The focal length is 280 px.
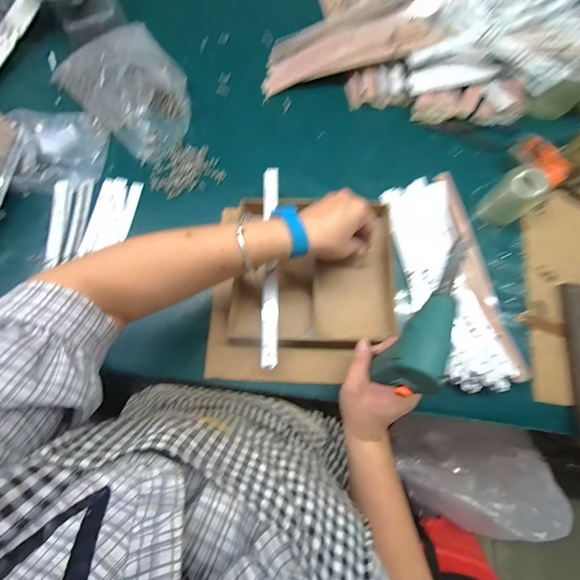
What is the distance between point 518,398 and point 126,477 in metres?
0.435

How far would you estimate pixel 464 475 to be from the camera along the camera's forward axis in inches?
25.17

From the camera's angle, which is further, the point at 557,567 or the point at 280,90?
the point at 557,567

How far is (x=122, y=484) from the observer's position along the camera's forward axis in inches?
6.87

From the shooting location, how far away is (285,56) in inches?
19.76

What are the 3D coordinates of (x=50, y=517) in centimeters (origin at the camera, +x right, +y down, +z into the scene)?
(-13.5, 12.8, 15.5)

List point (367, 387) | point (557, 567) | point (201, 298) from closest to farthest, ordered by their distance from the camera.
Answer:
point (367, 387) < point (201, 298) < point (557, 567)

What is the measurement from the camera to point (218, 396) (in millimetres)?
382

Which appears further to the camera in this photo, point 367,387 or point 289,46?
point 289,46

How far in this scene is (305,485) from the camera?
0.237 m

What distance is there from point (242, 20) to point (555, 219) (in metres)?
0.692

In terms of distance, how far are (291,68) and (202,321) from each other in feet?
1.558

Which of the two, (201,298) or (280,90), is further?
(280,90)

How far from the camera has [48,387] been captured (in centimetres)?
17.9

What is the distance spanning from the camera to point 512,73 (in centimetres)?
45.0

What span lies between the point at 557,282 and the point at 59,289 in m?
0.592

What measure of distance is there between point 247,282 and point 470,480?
67.9 cm

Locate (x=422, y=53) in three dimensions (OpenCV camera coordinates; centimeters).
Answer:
(21.6, -38.6, 45.0)

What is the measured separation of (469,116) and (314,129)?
0.857 ft

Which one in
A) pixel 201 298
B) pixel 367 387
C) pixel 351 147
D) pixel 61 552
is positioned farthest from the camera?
pixel 351 147

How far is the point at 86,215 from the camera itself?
1.474 feet

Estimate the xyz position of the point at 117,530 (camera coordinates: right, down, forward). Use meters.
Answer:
(-0.092, 0.128, 0.146)

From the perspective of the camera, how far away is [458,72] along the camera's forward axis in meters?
0.462
